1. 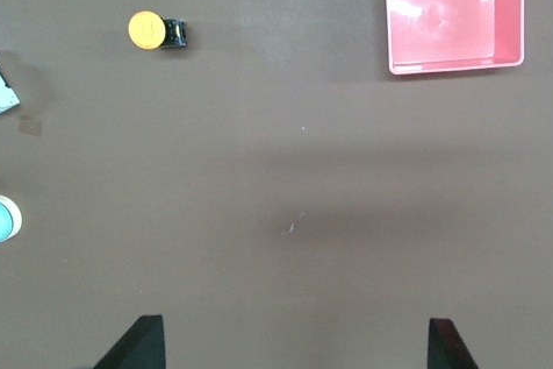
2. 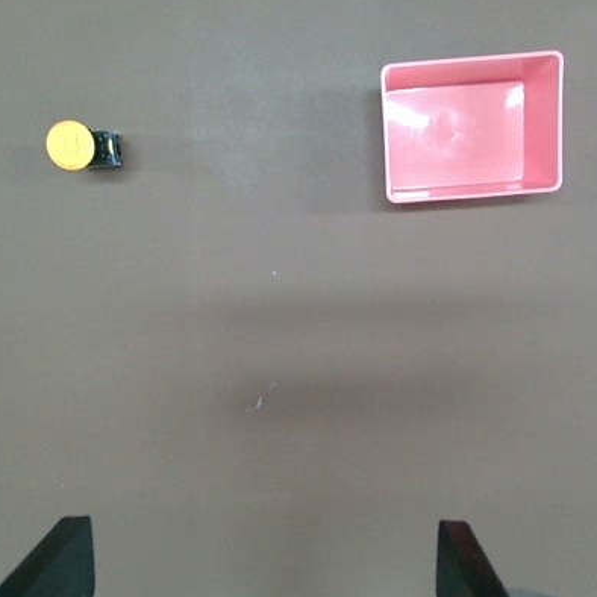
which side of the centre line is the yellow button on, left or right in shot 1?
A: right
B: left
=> B
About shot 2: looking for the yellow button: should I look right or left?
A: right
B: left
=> B
